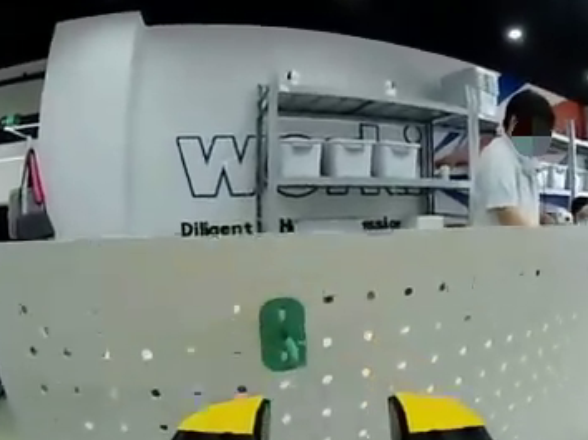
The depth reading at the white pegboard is 16.3 centimetres.
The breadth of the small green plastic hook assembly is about 2.5 centimetres.
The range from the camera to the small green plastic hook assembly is 18.8 centimetres.
